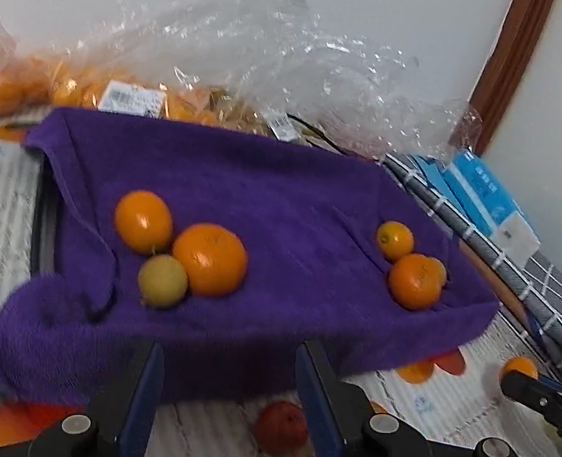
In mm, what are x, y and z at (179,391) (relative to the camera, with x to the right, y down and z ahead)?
(-40, 66, 143)

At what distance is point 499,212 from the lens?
1.328 feet

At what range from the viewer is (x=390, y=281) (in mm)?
280

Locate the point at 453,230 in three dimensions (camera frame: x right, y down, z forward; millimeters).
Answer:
(178, 0, 372)

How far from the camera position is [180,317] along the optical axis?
17.8 cm

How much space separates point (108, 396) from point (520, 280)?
375 millimetres

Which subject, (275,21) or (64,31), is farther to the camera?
(275,21)

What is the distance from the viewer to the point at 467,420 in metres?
0.21

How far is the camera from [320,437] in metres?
0.08

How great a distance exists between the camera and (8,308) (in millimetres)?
110

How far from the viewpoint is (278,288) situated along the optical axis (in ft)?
0.77

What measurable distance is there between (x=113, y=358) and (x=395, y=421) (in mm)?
97

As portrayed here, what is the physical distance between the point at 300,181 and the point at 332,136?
0.10m

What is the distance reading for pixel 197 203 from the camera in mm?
268

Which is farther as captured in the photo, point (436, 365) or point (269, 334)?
point (436, 365)

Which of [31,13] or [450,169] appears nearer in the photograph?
[31,13]

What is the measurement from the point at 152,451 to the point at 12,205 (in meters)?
0.17

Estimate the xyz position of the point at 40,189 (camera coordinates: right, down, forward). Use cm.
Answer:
(-12.1, -2.2, 17.0)

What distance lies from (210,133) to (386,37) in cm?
37.6

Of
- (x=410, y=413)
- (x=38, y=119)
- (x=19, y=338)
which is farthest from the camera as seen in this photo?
(x=38, y=119)

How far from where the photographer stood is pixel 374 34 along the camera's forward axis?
20.24 inches

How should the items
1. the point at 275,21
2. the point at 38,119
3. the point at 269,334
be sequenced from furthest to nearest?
the point at 275,21 → the point at 38,119 → the point at 269,334

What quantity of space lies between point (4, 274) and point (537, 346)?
44.2 cm
